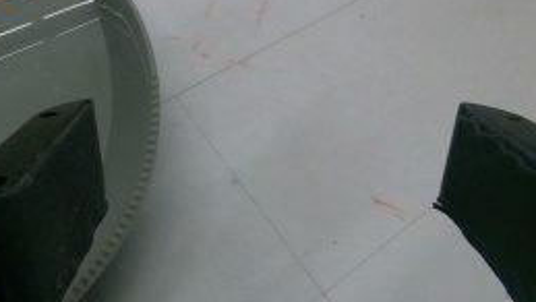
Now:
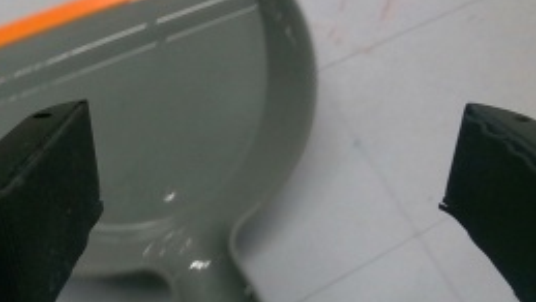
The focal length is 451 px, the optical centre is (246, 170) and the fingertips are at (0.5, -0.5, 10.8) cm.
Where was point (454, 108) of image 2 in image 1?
[355, 123]
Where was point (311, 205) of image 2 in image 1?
[178, 273]
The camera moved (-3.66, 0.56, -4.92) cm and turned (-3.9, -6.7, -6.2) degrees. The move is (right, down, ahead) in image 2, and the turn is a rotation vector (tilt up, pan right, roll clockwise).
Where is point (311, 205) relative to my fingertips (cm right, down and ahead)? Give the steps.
Match in image 1: (178, 273)
Lens distortion: small
With the camera's turn undone = (178, 273) rotated by (3.9, 6.7, 6.2) degrees = (223, 235)
Parallax in x = 223 - 311 = -88 px
Pixels from centre = 223 - 246 = -23 px
Depth = (focal length * move right - pixels from centre * move ahead) / parallax = (451 * (-3.66) - (-23) * (-4.92)) / (-88) = (-1650.66 - 113.16) / (-88) = -1763.82 / (-88) = 20.0 cm
Right of the camera = (x - centre x) * depth / focal length = (311 - 246) * 20.0 / 451 = 2.9 cm
Down from the camera = (y - centre y) * depth / focal length = (205 - 170) * 20.0 / 451 = 1.6 cm
From the fingertips = (right, down, depth) - fingertips = (2.9, 1.6, 20.0) - (0.5, -0.5, 10.8) = (2.4, 2.1, 9.2) cm
Would the fingertips close on that exact spot? no
